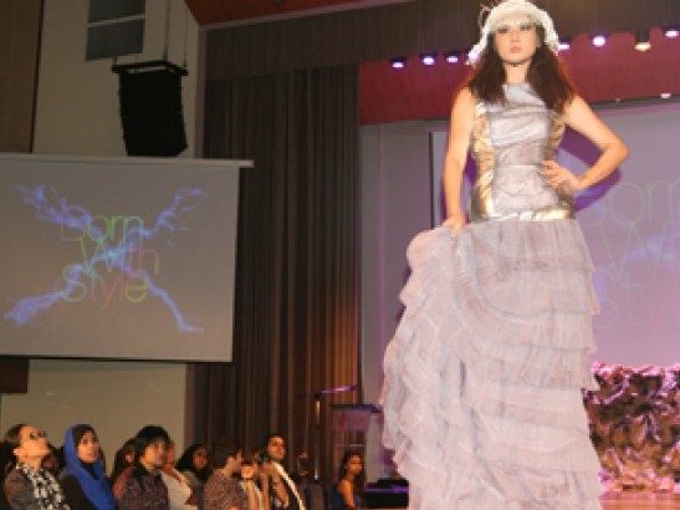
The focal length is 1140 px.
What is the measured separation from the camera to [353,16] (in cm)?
1011

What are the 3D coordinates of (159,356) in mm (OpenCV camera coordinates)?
(-1504, 846, 9430)

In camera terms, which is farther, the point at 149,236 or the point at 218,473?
the point at 149,236

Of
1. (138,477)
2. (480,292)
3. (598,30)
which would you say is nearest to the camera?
(480,292)

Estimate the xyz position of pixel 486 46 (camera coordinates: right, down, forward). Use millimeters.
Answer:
(393, -558, 3066)

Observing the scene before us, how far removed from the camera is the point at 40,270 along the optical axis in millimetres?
9621

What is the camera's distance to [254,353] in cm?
1002

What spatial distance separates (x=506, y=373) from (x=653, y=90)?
8170 mm

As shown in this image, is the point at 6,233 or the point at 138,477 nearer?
the point at 138,477

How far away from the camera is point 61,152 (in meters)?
10.9

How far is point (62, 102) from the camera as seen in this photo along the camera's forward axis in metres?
11.0

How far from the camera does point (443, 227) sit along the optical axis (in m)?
2.88

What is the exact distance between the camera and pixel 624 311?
9.98 m

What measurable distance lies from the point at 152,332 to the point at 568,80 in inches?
273

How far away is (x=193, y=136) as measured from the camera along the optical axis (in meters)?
10.5

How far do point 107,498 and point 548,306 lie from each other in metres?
3.32

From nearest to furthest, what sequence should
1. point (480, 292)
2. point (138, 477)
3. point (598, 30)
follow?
point (480, 292), point (138, 477), point (598, 30)

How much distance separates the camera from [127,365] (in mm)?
10218

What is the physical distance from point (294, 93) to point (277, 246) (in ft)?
4.66

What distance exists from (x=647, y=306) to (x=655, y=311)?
84 mm

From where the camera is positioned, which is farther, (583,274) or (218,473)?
(218,473)

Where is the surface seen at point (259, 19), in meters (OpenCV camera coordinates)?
(-0.75, -2.18, 10.49)

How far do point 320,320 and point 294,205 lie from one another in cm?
106
